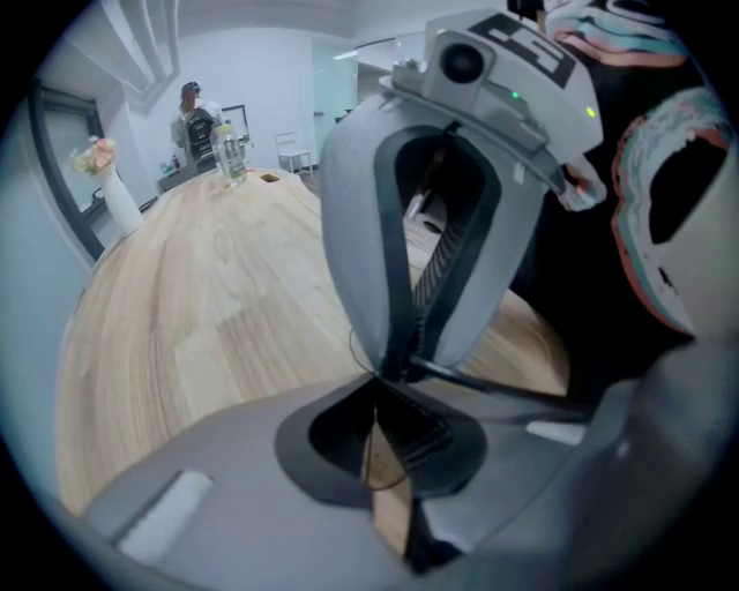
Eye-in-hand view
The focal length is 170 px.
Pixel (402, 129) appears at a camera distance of 66 mm.
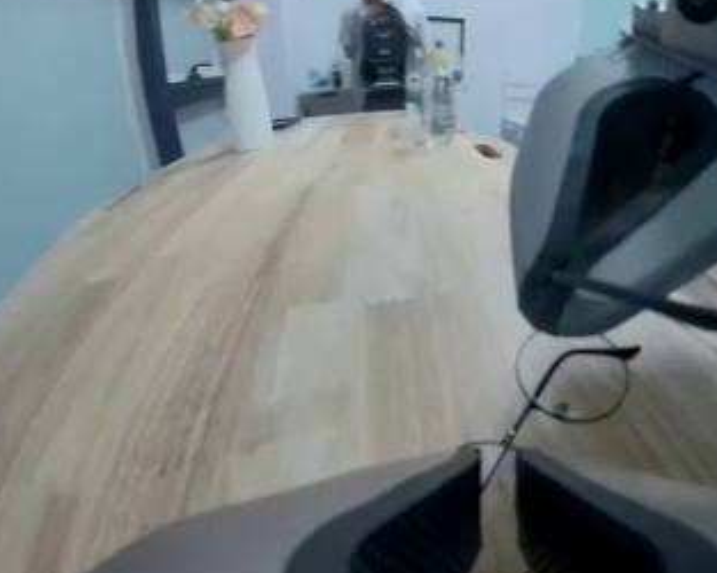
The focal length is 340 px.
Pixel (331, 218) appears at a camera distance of 379 mm.
